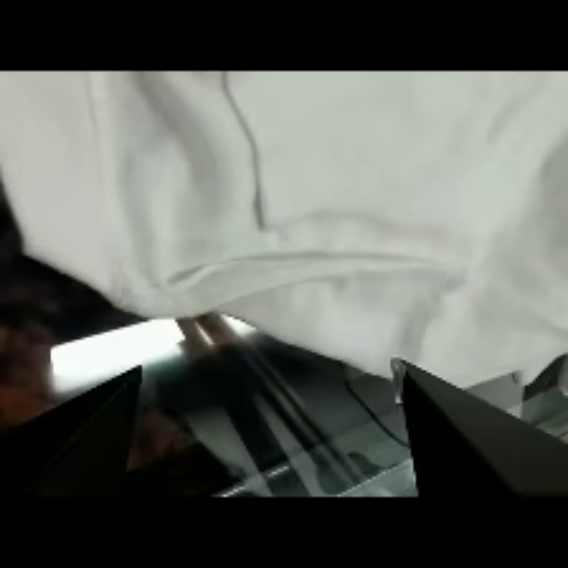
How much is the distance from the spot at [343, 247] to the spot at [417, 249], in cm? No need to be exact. roughly 4 centimetres
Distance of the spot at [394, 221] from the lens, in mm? roughly 278 millimetres
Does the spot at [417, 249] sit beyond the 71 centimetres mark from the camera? no
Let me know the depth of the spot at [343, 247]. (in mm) roughly 263 millimetres
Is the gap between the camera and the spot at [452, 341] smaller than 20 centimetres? no
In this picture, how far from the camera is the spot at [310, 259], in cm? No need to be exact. roughly 26 centimetres
